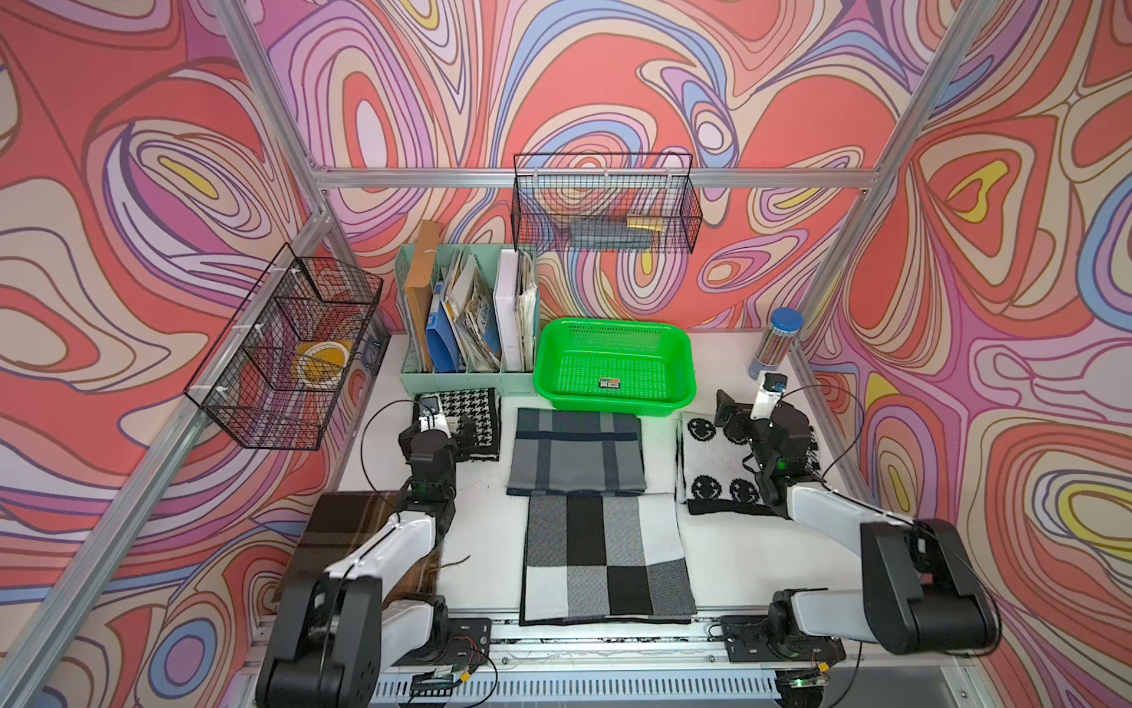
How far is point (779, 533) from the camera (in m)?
0.86
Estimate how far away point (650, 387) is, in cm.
110.3
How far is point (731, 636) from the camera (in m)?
0.75
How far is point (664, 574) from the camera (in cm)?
80.2
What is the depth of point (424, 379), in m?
1.04
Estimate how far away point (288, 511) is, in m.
0.86
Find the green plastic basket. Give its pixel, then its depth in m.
(589, 367), 1.143 m
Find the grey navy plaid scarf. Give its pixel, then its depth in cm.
(569, 452), 96.6 cm
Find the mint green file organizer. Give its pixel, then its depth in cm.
(467, 316), 95.4 cm
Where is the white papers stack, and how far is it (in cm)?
(515, 288), 95.3 cm
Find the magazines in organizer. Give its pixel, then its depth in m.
(471, 305), 0.982 m
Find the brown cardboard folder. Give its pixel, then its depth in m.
(422, 281), 0.860 m
